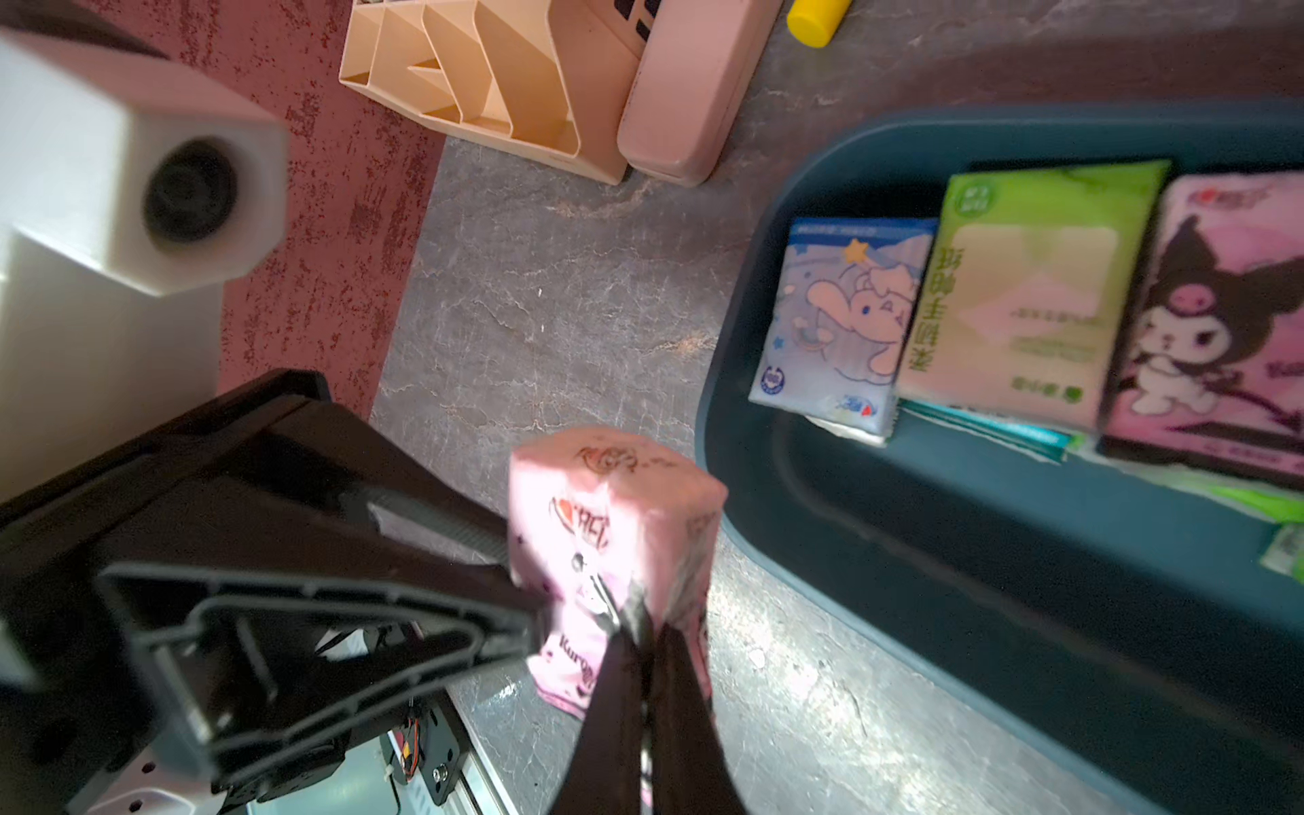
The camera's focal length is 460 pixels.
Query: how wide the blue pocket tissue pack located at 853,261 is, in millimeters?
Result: 48 millimeters
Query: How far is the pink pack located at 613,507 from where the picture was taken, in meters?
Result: 0.089 meters
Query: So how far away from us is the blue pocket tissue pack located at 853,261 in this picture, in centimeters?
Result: 17.1 centimeters
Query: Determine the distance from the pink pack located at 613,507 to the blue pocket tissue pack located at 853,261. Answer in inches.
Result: 5.3 inches
